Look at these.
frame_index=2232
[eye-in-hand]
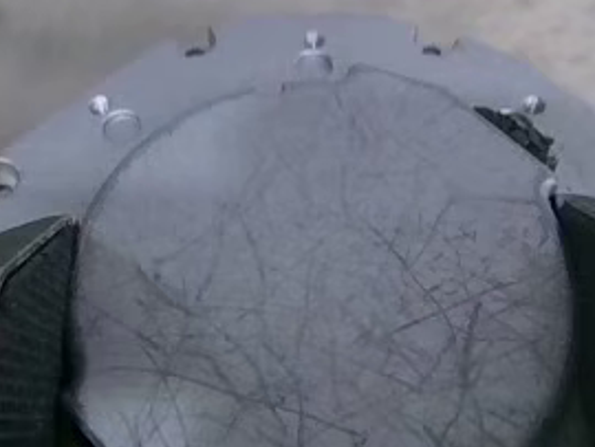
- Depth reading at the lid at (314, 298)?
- 0.093 m
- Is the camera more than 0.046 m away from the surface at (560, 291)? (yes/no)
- yes
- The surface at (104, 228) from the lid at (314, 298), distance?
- 0.025 m
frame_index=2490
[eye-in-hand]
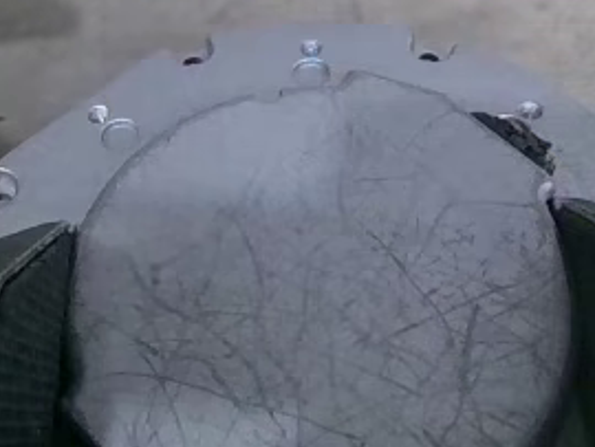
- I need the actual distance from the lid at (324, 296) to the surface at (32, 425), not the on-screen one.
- 0.033 m
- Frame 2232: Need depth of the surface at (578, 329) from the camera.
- 0.095 m
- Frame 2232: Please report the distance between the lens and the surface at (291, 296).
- 0.093 m
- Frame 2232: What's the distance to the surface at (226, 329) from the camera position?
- 0.091 m
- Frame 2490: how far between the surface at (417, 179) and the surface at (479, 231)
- 0.009 m
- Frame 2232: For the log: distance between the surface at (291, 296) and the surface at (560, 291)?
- 0.029 m
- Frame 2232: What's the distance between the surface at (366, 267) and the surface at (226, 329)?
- 0.017 m
